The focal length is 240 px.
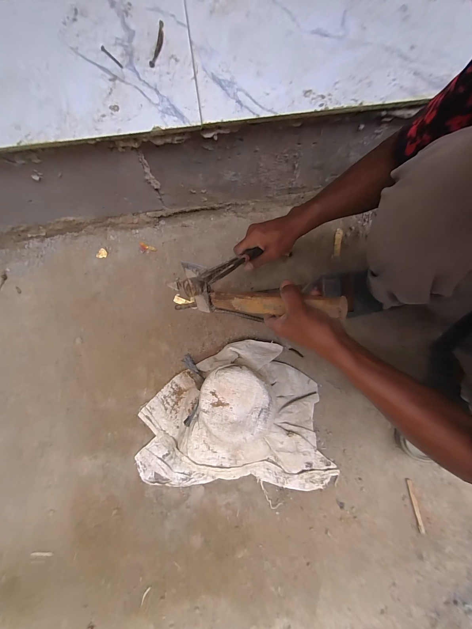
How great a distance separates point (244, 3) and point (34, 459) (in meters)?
0.960

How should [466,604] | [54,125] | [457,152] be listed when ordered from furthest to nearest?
[466,604], [54,125], [457,152]

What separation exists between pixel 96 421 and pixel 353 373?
1.747ft

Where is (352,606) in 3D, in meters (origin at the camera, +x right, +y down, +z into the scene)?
(0.229, 0.576, 0.478)

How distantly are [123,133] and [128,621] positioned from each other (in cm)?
87.4

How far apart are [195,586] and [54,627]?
0.900 ft

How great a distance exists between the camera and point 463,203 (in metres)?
0.177

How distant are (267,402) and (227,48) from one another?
587 millimetres

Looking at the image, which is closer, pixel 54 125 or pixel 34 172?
pixel 54 125

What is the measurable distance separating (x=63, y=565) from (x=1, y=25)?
98.5cm

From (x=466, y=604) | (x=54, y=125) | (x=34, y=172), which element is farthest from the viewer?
(x=466, y=604)

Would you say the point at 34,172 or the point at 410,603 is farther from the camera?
the point at 410,603

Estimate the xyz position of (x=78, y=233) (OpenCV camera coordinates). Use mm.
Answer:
(-386, -200, 597)

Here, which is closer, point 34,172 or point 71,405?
point 34,172

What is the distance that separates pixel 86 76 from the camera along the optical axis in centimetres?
38.8

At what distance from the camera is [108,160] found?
427 millimetres

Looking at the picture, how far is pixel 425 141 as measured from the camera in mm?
280

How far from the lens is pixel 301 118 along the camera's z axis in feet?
1.287

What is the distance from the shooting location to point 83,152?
404 mm

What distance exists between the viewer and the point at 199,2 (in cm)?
42.1

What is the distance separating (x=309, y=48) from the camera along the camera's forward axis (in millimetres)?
404

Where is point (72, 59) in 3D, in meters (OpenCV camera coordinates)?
(-0.265, -0.414, 0.394)

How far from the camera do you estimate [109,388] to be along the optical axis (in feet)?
1.795
